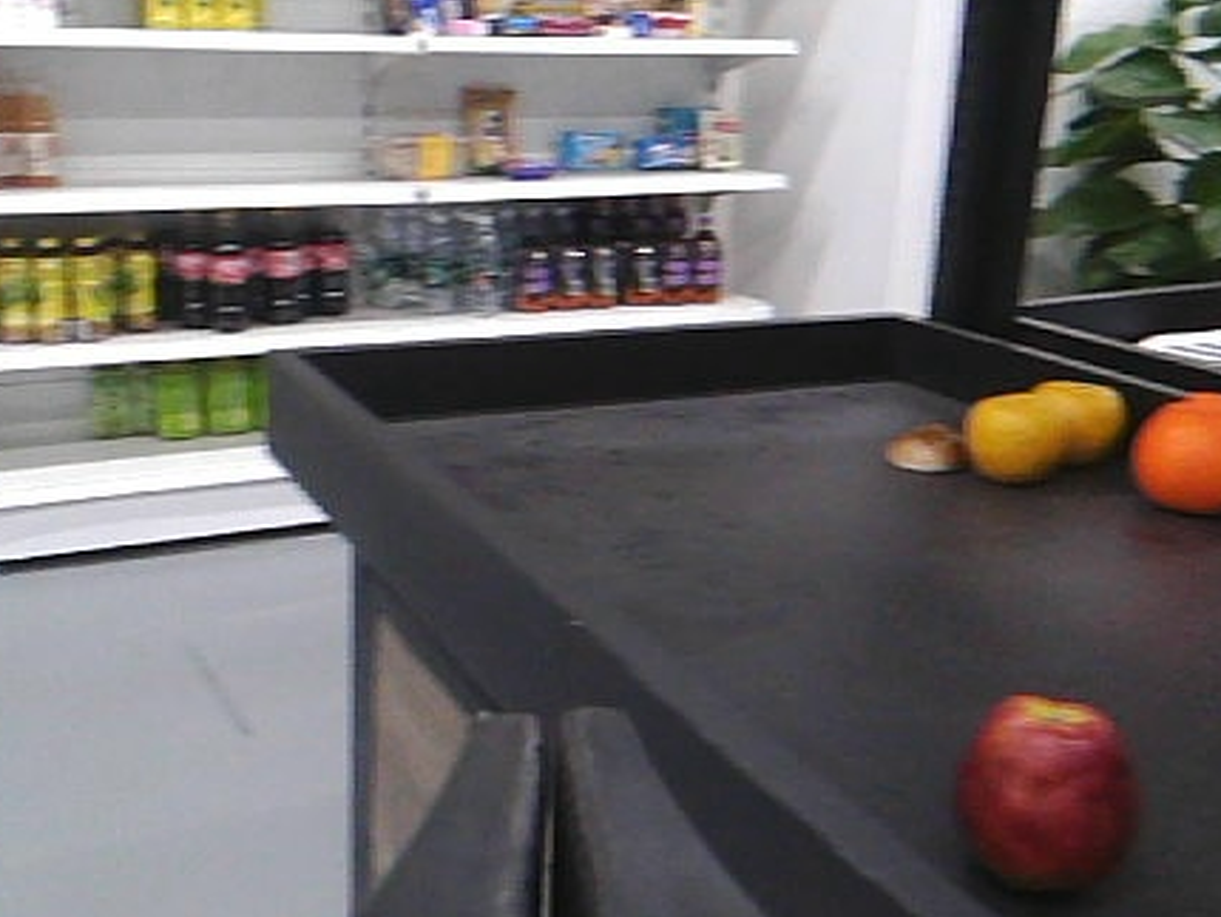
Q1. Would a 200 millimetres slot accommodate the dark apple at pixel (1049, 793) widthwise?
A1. Yes.

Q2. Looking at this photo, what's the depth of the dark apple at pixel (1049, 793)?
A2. Roughly 574 millimetres from the viewpoint.

